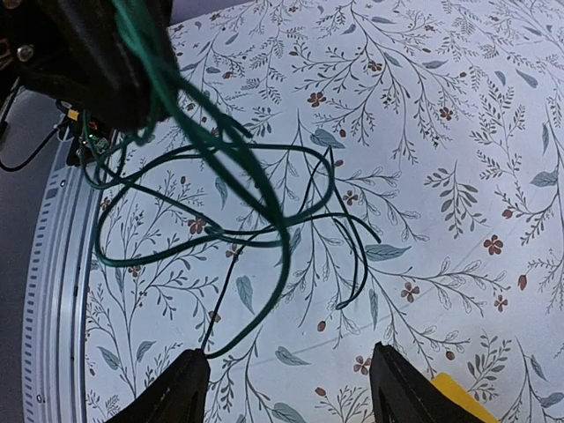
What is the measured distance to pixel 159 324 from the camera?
9.14 inches

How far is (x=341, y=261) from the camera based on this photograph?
0.721 ft

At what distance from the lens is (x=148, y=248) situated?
10.29 inches

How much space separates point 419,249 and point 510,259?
0.263 feet

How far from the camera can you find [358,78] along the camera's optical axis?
10.97 inches

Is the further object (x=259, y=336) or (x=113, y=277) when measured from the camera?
(x=113, y=277)

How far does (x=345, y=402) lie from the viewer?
181mm

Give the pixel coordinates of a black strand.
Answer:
(348, 238)

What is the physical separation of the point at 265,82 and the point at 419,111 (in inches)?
6.37

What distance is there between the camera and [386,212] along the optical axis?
22.5cm

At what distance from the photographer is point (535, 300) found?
0.556 ft

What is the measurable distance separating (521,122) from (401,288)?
8.15 inches

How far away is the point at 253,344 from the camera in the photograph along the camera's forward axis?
0.21 m

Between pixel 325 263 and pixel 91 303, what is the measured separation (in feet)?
0.78

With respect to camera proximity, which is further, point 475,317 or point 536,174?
point 536,174

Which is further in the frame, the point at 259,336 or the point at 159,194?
the point at 159,194

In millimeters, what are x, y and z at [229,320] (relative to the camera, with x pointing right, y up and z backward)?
(-42, -87, -222)

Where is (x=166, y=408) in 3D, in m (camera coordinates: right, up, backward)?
(-0.031, -0.053, -0.063)
